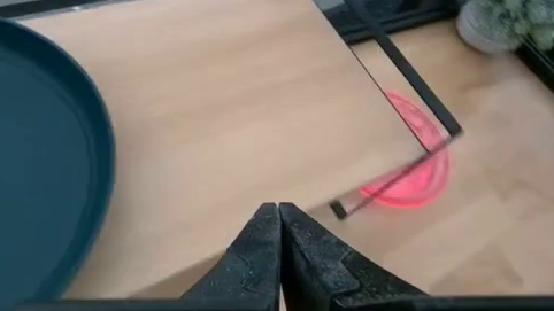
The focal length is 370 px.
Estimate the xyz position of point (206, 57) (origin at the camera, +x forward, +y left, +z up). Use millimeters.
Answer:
(256, 50, 68)

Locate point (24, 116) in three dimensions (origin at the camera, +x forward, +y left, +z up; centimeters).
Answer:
(18.7, 13.4, 2.1)

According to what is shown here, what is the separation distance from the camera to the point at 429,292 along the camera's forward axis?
1.261ft

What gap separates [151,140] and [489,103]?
491 millimetres

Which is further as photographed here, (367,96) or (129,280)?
(367,96)

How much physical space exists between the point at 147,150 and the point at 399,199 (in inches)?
11.89

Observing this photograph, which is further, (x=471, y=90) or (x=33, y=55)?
(x=471, y=90)

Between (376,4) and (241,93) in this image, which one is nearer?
(241,93)

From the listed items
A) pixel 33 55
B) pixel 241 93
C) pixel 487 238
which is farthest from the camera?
pixel 487 238

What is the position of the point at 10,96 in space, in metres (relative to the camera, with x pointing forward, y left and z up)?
(0.189, 0.144, 0.032)

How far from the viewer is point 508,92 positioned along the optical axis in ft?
1.836

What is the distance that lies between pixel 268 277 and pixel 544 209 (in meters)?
0.527

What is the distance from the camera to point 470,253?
0.418 meters

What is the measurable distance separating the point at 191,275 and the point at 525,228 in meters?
0.422

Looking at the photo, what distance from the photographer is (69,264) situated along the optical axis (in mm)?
156

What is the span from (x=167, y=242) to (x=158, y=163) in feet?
0.154

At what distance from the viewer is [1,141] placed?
0.180m

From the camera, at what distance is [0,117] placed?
0.604ft

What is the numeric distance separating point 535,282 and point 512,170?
0.139m

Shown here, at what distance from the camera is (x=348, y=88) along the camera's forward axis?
27.9 centimetres

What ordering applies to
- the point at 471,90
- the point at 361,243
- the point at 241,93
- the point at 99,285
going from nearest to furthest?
the point at 99,285, the point at 241,93, the point at 361,243, the point at 471,90

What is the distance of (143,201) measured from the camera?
0.659ft

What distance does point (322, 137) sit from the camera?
25.3 cm
